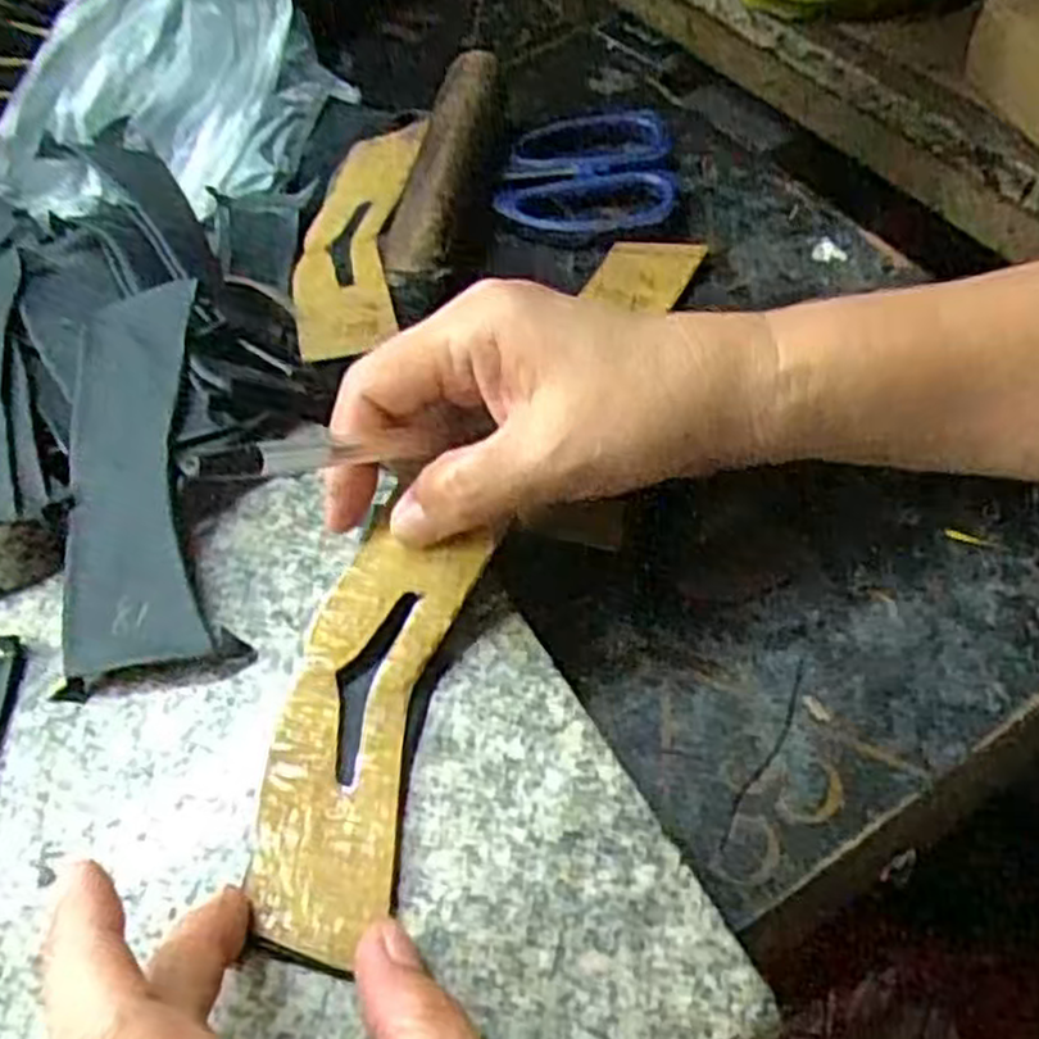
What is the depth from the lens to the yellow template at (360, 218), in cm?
39.9
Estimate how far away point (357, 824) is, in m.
0.27
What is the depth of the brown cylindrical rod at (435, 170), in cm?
42.2
